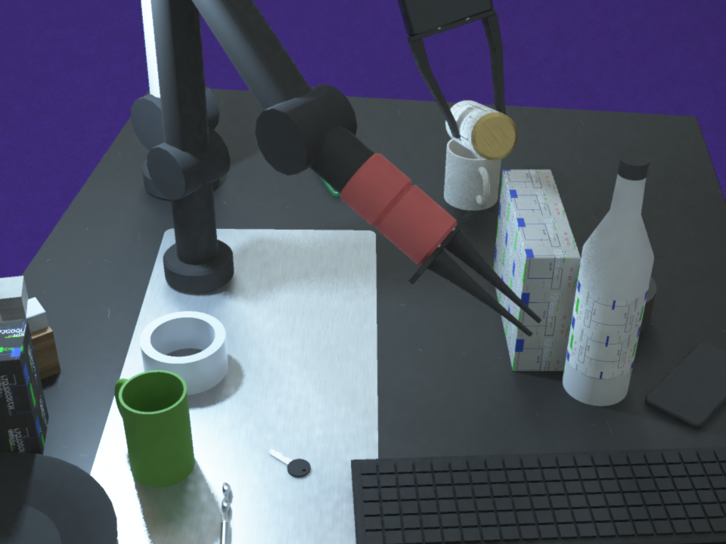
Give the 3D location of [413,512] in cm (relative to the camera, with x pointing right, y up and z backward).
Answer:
(5.0, -24.0, -103.4)

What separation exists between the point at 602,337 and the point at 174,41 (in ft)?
1.928

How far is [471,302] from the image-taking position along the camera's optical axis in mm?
1359

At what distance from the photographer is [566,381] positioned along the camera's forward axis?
1.209 m

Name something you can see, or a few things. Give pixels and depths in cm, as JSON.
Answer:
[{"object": "mug", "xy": [470, 179], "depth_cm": 152.4}]

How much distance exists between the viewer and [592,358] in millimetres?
1159

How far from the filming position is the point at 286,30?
4.135 metres

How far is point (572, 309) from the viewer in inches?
46.92

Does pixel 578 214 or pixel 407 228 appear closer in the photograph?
pixel 407 228

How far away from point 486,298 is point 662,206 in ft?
2.107

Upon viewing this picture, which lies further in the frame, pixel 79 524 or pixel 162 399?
pixel 162 399

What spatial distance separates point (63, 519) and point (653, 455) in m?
0.614

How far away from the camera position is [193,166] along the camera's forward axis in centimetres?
126.9

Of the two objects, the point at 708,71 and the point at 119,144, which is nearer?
the point at 119,144

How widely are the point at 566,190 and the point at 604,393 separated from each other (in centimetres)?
50.2

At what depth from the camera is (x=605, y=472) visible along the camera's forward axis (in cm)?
108.2

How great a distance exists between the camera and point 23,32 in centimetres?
409.8

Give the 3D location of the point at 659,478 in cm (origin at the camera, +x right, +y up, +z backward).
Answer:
(30.8, -21.5, -107.5)
